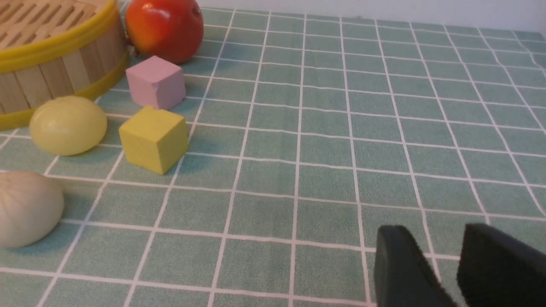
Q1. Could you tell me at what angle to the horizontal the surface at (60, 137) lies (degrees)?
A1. 69 degrees

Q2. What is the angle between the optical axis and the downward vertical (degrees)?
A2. 47 degrees

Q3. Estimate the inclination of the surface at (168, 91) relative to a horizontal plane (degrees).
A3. 89 degrees

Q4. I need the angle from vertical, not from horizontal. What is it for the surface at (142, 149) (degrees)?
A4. 1 degree

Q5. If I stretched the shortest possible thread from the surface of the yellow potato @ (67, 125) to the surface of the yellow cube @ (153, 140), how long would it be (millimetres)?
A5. 28 mm

